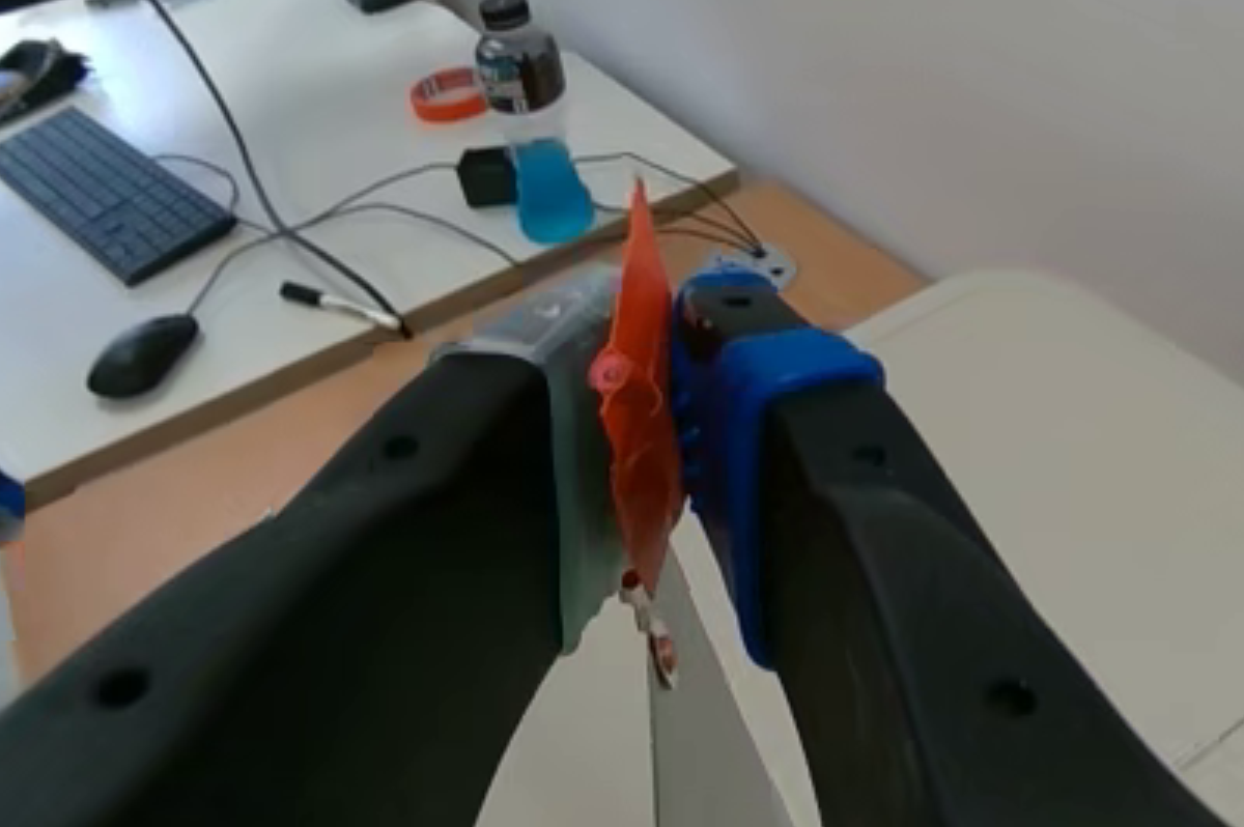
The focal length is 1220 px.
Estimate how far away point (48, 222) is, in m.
1.21
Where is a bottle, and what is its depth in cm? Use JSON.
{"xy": [517, 60], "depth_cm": 99.3}
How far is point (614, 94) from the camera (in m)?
1.31
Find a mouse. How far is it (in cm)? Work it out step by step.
Pixel: (144, 352)
Edge pixels: (102, 396), (183, 315)
Apparent span = sqrt((183 - 102)**2 + (396 - 315)**2) = 115 px
True span ~ 9.1 cm
Distance from the camera = focal length * true span / apparent span = 1220 * 9.1 / 115 = 96.5 cm
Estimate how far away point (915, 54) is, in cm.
91.1
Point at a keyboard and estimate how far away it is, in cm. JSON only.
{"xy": [110, 200], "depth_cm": 121.2}
